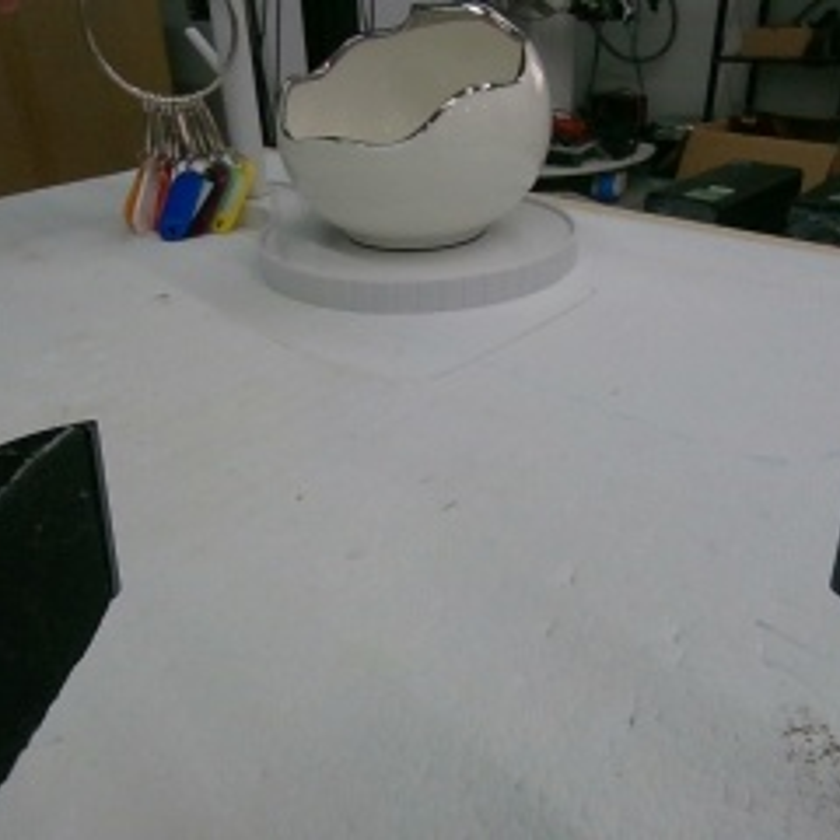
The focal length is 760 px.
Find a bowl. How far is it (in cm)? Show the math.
Pixel: (393, 180)
Endpoints: (306, 198), (541, 67)
Span in pixels = √((541 - 306)² + (198 - 67)²) = 269 px
True span ≈ 12.2 cm
Distance = focal length · true span / span in pixels = 760 · 12.2 / 269 = 34.5 cm
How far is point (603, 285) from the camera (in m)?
0.36
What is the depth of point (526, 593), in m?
0.18
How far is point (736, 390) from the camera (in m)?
0.26
